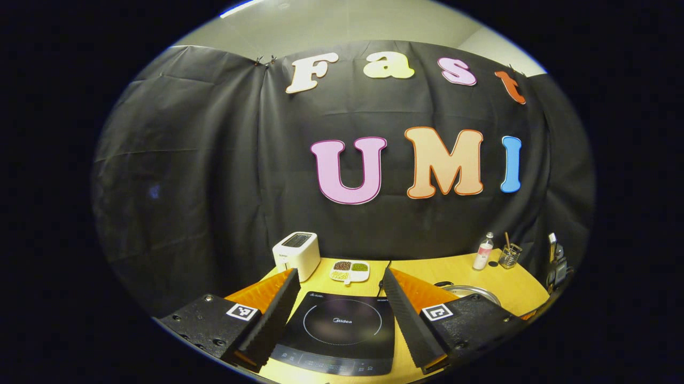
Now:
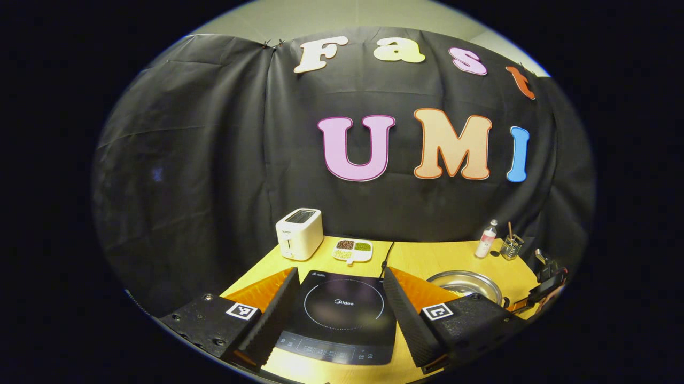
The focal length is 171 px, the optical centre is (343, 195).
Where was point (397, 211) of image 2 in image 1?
[393, 231]
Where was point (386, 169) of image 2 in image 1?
[379, 191]
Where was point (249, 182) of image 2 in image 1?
[245, 205]
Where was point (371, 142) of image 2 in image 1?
[363, 165]
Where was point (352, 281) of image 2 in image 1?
[350, 300]
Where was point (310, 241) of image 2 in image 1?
[307, 264]
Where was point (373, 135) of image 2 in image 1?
[365, 158]
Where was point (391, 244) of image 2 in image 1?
[388, 263]
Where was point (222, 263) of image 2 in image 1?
[220, 284]
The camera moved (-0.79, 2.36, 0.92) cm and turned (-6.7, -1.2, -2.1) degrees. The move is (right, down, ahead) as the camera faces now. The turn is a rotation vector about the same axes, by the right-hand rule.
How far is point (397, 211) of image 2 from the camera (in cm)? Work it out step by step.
Match in image 1: (393, 231)
Lens distortion: small
Corrected for the turn = (393, 231) rotated by (6.7, 1.2, 2.1) degrees = (395, 213)
Disparity in x = 395 - 397 = -2 px, too small to triangulate
Depth by eye ≈ 67.5 cm
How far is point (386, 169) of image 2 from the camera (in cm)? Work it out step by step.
Match in image 1: (379, 191)
Lens distortion: small
Corrected for the turn = (379, 191) rotated by (6.7, 1.2, 2.1) degrees = (384, 172)
Disparity in y = 172 - 169 = 3 px, too small to triangulate
Depth by eye ≈ 64.1 cm
